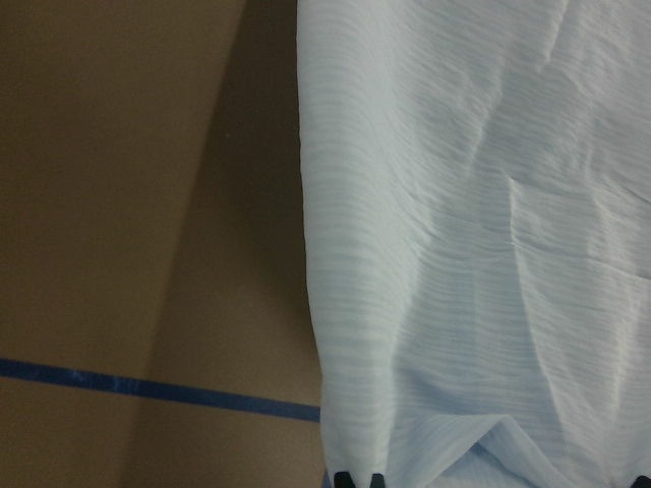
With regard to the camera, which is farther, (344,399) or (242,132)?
(242,132)

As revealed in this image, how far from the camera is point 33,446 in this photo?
0.25 meters

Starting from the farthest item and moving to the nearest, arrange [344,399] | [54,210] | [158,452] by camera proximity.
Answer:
[158,452] → [54,210] → [344,399]

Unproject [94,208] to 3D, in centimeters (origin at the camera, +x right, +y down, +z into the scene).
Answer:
(-12.3, -2.0, 25.2)

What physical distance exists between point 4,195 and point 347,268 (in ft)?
0.60

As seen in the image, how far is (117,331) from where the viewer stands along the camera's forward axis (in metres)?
0.26

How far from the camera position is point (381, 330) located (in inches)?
7.55

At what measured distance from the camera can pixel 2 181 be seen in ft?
0.79

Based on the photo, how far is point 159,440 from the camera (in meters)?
0.27

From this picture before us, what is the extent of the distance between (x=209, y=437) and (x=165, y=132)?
17.7 centimetres

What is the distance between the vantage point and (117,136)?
0.25 meters

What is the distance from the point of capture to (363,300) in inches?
7.55

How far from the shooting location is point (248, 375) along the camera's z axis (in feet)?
0.92

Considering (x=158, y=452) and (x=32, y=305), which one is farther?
(x=158, y=452)

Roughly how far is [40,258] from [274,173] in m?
0.13

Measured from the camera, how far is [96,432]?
0.26 m

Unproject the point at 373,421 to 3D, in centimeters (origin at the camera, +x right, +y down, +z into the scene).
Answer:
(1.6, 6.0, 16.3)

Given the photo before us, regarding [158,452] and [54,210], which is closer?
[54,210]

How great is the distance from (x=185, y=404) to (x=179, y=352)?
1.23 inches

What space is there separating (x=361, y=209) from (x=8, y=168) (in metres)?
0.18

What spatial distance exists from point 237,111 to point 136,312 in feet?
0.41

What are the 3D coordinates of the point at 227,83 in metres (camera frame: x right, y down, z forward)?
(-0.054, -0.090, 0.260)

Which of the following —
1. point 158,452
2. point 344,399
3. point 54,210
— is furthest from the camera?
point 158,452
